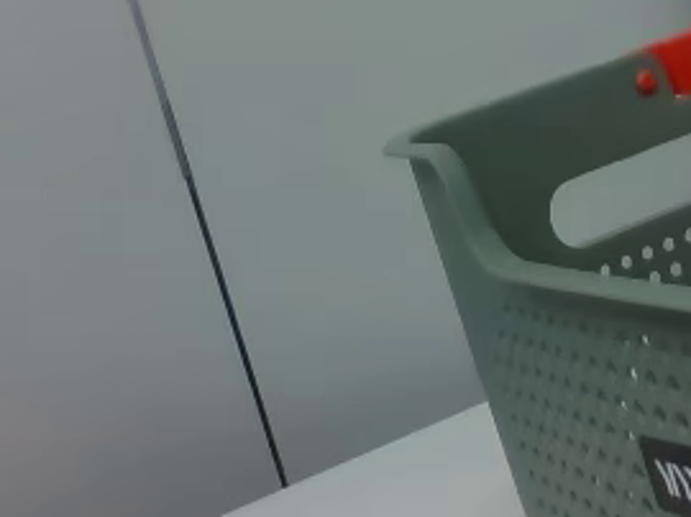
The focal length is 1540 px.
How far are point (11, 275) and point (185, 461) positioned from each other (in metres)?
0.147

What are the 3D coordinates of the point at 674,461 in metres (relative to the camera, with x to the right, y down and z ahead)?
(0.084, 0.052, 0.399)

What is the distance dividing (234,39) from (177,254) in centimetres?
12.6

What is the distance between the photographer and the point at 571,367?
43.2 centimetres

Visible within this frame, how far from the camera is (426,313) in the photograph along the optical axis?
92.6 centimetres

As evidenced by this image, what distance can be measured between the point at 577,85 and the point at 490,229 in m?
0.123

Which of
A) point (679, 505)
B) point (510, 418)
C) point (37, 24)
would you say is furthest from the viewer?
point (37, 24)

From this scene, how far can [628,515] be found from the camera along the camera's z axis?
43.5 centimetres

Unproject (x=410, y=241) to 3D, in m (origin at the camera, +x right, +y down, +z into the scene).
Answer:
(0.039, -0.010, 0.916)

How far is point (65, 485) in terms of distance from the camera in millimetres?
898

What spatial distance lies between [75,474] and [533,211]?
0.427 m

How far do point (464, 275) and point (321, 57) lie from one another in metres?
0.426

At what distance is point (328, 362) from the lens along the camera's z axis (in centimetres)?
91.9

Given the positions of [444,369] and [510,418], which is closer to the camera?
[510,418]

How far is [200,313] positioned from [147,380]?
48 mm

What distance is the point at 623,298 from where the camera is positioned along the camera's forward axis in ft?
1.253

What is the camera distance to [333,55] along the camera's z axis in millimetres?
888

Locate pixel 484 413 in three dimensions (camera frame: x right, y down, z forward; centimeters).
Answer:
(7.3, 8.1, 82.0)

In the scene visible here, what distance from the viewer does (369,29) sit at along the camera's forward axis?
889 millimetres

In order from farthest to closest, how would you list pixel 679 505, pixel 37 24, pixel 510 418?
1. pixel 37 24
2. pixel 510 418
3. pixel 679 505

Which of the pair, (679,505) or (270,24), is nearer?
(679,505)

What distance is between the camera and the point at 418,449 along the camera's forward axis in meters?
0.798
